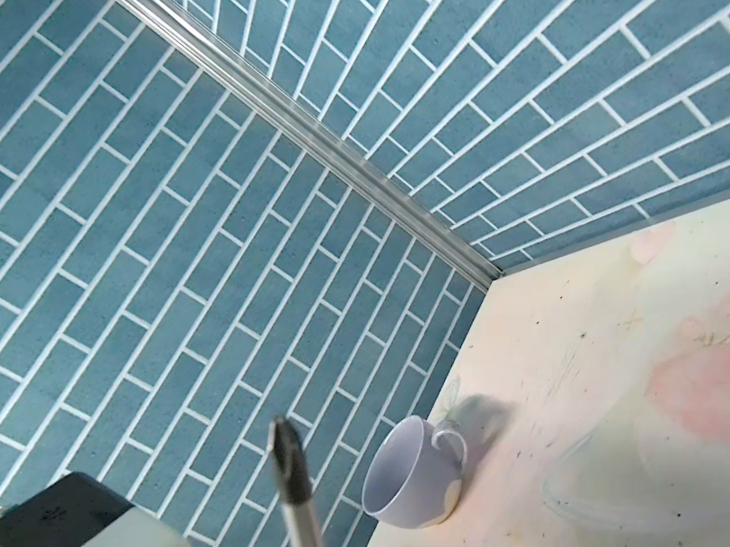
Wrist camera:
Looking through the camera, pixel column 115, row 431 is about 67 cm away.
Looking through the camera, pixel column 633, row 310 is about 51 cm away.
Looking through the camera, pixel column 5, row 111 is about 72 cm away.
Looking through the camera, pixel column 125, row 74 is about 77 cm away.
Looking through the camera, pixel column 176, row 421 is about 69 cm away.
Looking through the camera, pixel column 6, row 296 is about 67 cm away.
